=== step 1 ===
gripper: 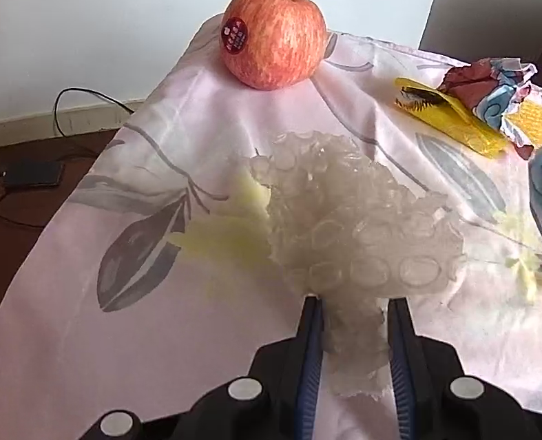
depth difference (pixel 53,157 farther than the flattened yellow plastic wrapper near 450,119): 67.2 cm.
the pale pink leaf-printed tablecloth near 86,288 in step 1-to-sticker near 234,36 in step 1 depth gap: 8.9 cm.
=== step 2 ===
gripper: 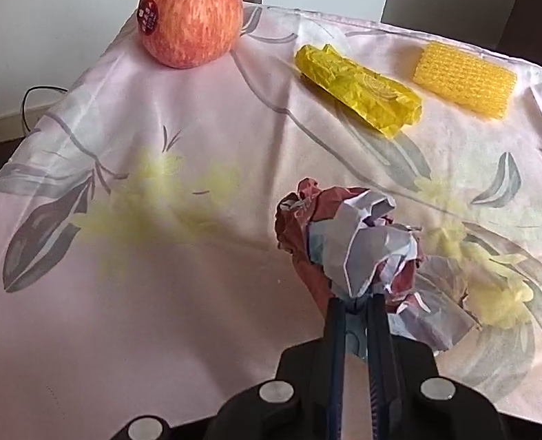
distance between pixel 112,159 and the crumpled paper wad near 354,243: 17.5 cm.
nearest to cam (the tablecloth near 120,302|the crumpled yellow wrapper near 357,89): The tablecloth.
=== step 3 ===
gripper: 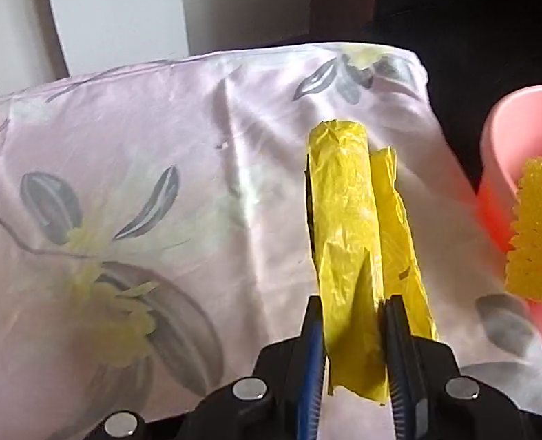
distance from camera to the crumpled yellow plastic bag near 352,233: 11.7 cm.
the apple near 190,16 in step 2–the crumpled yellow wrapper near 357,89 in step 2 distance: 12.7 cm.
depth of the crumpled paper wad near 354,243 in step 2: 11.9 cm.
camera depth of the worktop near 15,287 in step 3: 22.6 cm.
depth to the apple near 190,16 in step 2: 26.5 cm.
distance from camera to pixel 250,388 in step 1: 8.2 cm.
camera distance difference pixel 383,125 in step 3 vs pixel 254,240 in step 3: 5.8 cm.
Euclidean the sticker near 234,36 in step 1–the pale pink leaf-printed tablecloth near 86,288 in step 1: 19.6 cm.
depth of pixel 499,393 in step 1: 6.9 cm.
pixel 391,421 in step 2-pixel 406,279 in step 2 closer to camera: Pixel 391,421 in step 2.
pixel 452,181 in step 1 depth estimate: 26.3 cm.
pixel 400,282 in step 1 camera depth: 11.4 cm.
